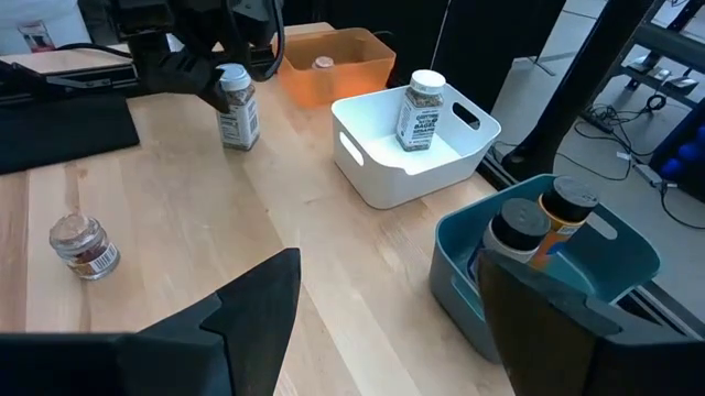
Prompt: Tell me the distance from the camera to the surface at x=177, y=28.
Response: 0.349 metres, roughly.

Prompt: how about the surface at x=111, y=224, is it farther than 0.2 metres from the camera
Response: yes

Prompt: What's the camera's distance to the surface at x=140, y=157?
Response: Its depth is about 0.464 metres.

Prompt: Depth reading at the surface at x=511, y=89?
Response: Close to 2.476 metres.

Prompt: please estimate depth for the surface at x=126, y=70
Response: It's 0.559 metres away.

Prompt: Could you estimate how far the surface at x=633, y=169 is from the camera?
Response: 1.970 metres.

